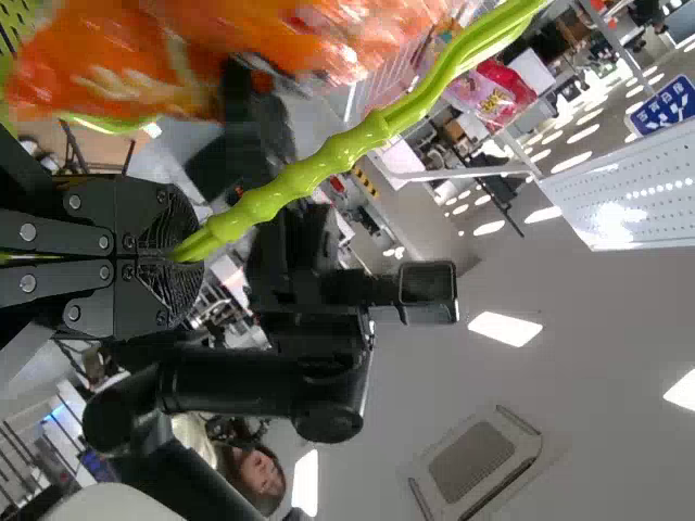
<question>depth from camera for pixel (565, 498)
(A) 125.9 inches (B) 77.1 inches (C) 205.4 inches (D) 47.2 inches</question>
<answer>B</answer>
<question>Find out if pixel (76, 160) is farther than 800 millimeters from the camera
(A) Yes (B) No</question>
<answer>A</answer>
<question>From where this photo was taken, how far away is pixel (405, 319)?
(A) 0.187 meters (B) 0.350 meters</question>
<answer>B</answer>
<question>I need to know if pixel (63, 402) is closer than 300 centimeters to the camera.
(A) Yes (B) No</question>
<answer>B</answer>
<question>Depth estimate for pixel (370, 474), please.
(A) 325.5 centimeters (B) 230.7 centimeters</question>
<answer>A</answer>
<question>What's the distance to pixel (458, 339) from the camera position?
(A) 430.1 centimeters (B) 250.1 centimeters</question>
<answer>A</answer>
